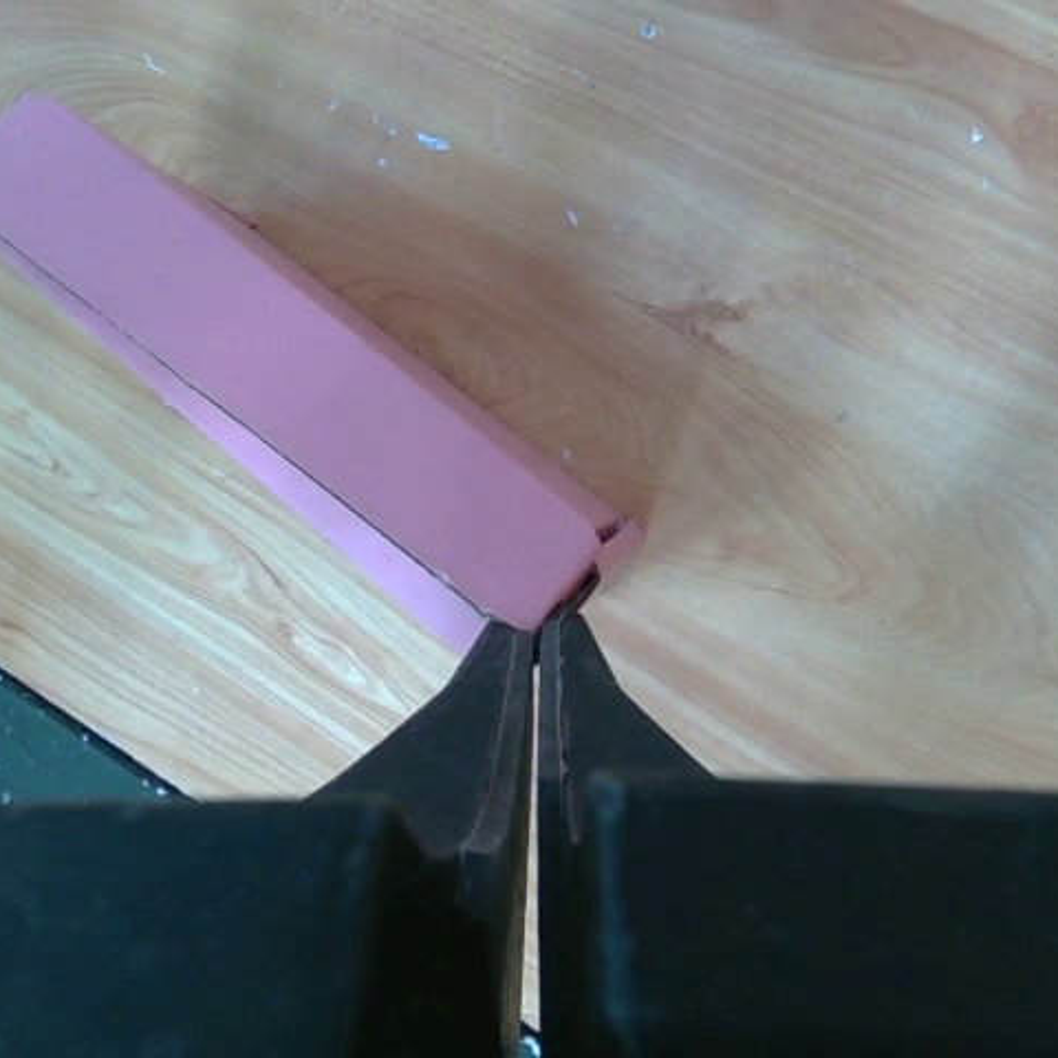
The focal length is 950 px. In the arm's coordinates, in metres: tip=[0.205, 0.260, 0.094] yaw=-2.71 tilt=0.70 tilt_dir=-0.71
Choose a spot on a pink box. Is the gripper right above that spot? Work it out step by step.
Pink box: at (468, 523)
Spot straight below the gripper: (628, 518)
Gap right in the image ≈ -0.006 m
Gap up in the image ≈ 0.017 m
Image right, in the arm's axes = (cos(yaw), sin(yaw)) = (cos(-2.71), sin(-2.71)) = (-0.908, -0.418)
Image up, in the arm's axes = (-sin(yaw), cos(yaw)) = (0.418, -0.908)
Move = gap right × image right + gap up × image up = -0.006 × (-0.908, -0.418) + 0.017 × (0.418, -0.908) = (0.013, -0.013) m
Target = tip + move = (0.205, 0.260) + (0.013, -0.013) = (0.218, 0.247) m
Distance to move = √(0.013² + (-0.013)²) = 0.018 m
Lined up (within 0.02 m)? 0.018 < 0.02, so yes
